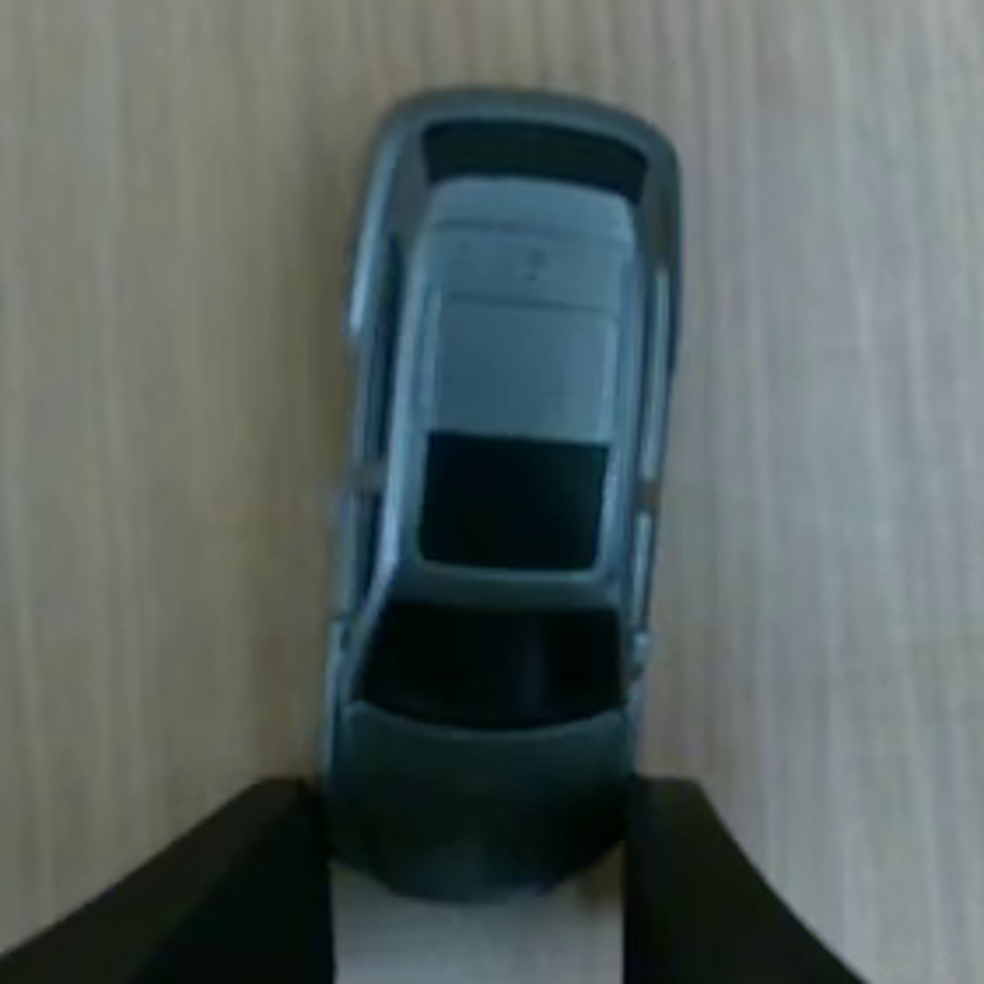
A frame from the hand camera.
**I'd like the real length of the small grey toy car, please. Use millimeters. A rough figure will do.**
The object referred to as the small grey toy car is roughly 69 mm long.

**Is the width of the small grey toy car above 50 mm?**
No.

